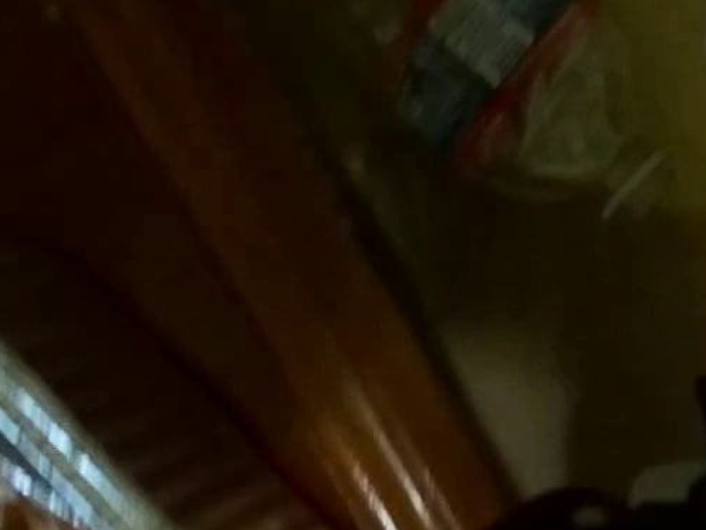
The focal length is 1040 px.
closer to camera (pixel 678,91 vs pixel 63,306):
Pixel 63,306.
pixel 492,56 depth estimate:
0.32 metres.
range to pixel 75,206:
0.28 metres.
pixel 686,273 depth estimate:
0.35 metres.
closest to lens, pixel 399,185 or pixel 479,138:
Pixel 479,138.
